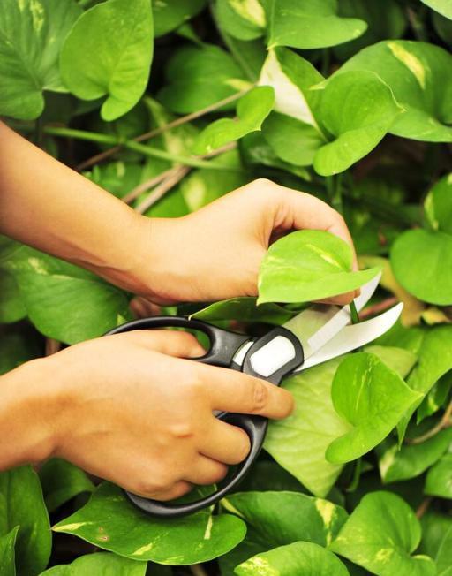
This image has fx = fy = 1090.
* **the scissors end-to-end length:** 19.0 cm
